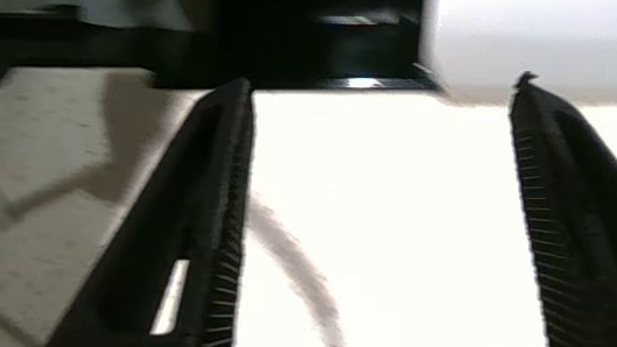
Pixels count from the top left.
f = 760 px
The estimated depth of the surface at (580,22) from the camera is 30.0 cm.
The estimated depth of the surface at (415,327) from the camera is 34.0 cm.
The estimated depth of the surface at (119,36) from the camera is 23.9 cm.
